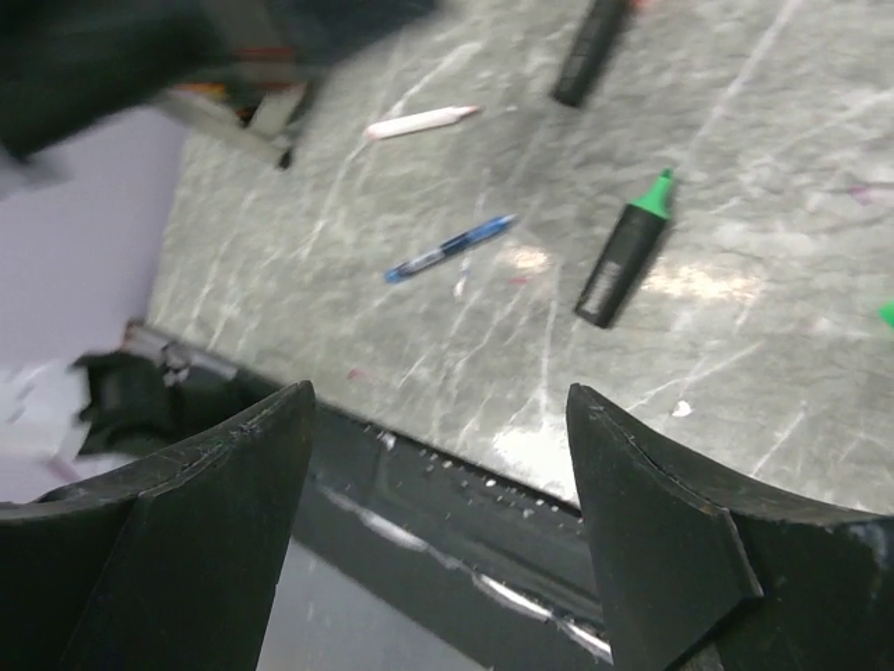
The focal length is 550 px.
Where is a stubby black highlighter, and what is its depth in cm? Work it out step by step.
Pixel: (637, 231)
Opposite edges: (590, 321), (670, 170)
Apparent size = √((670 - 590)² + (321 - 170)²) = 171 px
Real size ≈ 9.8 cm
Distance from the camera = focal length × real size / apparent size = 550 × 9.8 / 171 = 31.5 cm
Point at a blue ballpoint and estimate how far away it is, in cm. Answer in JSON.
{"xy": [497, 224], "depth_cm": 38.7}
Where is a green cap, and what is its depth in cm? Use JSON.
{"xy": [653, 201], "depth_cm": 31.5}
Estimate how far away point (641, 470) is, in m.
0.089
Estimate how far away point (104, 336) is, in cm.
71.5
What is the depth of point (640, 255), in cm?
31.8
